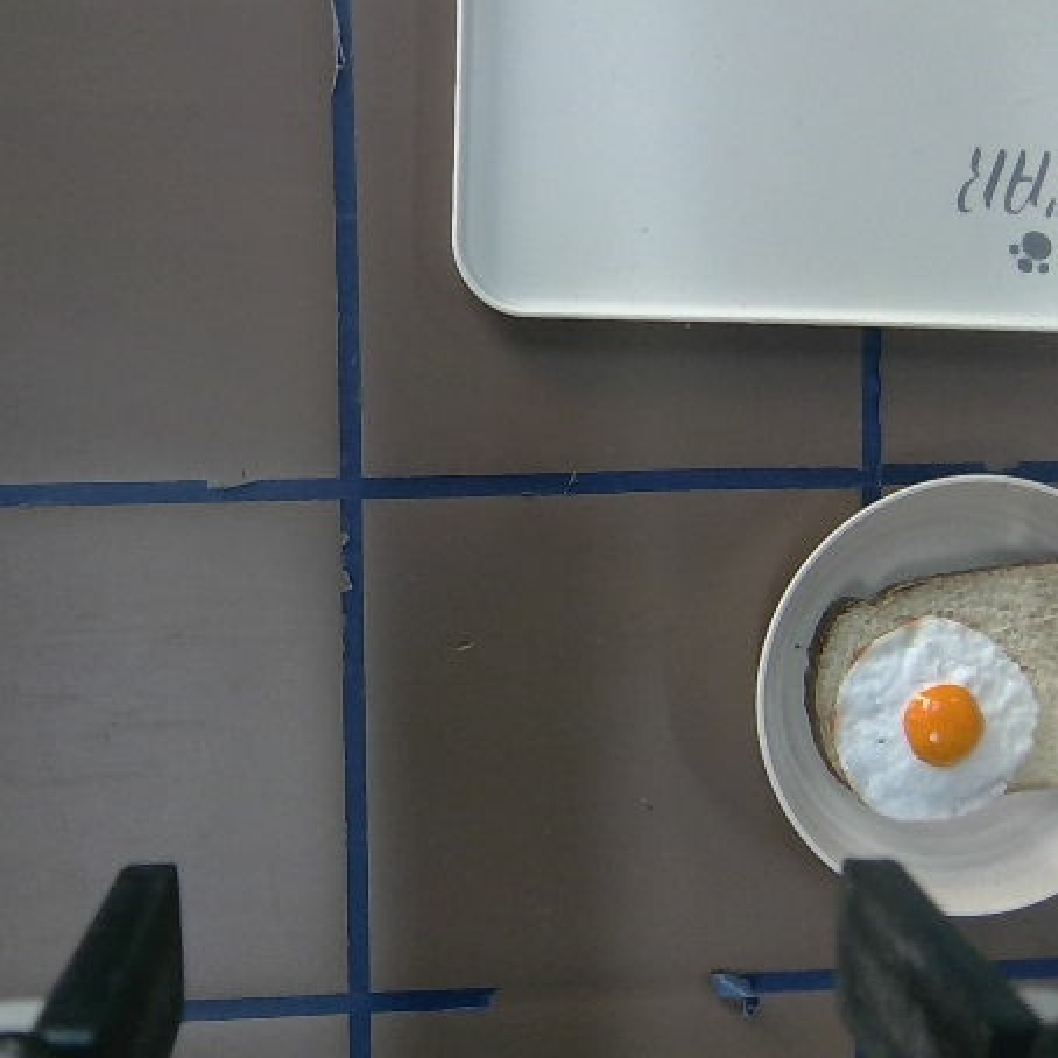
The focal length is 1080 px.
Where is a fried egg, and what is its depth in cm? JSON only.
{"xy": [935, 709], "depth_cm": 47.1}
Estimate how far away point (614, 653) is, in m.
0.495
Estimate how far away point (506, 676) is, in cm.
49.3
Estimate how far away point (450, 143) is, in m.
0.481
